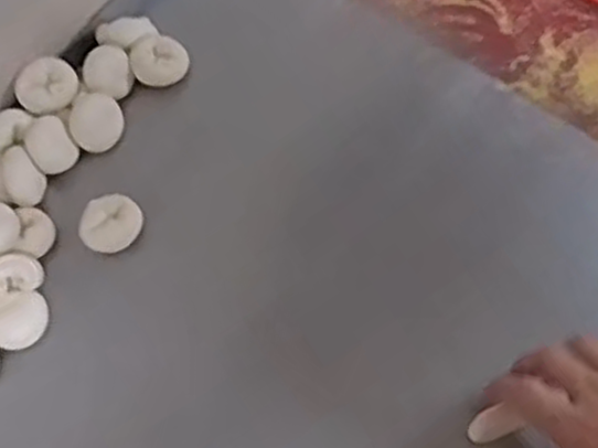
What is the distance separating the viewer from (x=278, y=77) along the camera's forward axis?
72.9cm

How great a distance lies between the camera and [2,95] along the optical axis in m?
0.697

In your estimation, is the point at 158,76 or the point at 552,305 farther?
the point at 158,76

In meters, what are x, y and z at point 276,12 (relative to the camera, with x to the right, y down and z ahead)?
(-0.020, -0.193, 0.756)

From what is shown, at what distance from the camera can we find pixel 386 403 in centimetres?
61.3

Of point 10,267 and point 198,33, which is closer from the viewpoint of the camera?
point 10,267

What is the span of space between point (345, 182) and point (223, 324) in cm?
15.4

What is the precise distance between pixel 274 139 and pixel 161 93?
115mm

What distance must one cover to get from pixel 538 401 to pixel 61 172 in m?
0.424

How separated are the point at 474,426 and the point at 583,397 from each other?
0.091 meters

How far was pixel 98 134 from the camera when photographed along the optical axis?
710 millimetres

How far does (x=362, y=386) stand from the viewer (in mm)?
617

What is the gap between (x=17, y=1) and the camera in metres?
0.664

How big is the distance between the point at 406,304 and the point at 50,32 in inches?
14.85

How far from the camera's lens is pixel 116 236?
665 mm

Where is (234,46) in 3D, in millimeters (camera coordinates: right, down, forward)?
(-58, -160, 748)

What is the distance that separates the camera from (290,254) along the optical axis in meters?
0.663

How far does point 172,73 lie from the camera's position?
72.1 centimetres

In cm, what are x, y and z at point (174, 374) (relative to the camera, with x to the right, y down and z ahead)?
(-9.4, 11.5, 63.2)

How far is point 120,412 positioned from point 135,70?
0.294 m
